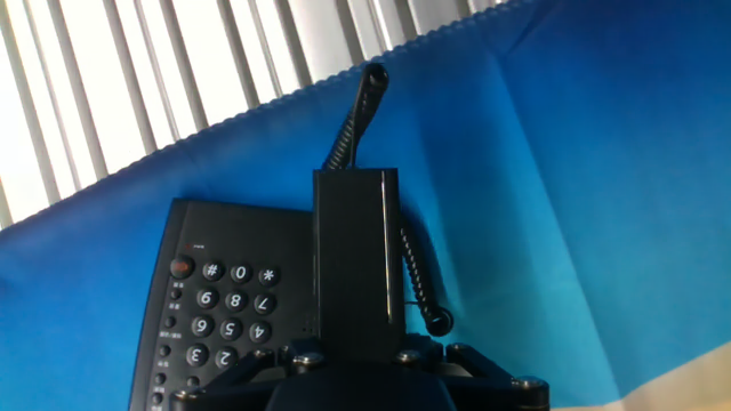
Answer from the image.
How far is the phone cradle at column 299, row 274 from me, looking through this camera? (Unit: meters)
~0.329 m
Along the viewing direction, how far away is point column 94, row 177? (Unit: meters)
~0.365 m
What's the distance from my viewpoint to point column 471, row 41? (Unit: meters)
~0.355 m
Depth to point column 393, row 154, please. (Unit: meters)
~0.356 m
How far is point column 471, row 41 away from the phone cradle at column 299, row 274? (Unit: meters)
~0.196 m
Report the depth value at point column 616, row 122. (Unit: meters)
~0.352 m
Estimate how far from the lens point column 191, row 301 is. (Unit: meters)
~0.324 m
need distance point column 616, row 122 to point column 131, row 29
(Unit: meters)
~0.341 m
